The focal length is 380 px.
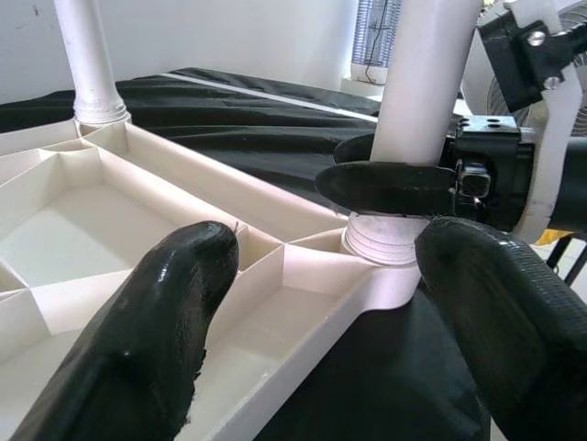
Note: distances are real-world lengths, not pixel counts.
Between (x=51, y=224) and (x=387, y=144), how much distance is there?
267 millimetres

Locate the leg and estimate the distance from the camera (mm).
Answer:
(426, 83), 174 mm

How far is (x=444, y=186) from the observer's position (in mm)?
173

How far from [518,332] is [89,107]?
0.425 metres

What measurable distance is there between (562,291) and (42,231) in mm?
329

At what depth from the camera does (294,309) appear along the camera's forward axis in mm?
237

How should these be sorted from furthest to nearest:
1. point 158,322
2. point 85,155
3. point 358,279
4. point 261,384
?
point 85,155 → point 358,279 → point 261,384 → point 158,322

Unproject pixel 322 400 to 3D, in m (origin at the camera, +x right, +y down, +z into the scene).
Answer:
(0.014, 0.098, 0.203)

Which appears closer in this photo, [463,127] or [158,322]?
[158,322]

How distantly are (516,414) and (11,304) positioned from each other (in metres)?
0.222

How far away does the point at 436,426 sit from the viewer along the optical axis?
197 millimetres

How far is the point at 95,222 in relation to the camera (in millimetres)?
299

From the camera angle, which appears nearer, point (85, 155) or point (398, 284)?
point (398, 284)

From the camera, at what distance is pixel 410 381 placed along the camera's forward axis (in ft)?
0.713

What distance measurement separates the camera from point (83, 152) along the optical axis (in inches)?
13.39

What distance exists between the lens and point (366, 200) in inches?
7.84

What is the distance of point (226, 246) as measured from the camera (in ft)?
0.294

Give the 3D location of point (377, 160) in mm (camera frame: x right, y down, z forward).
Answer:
(44, -34, 203)
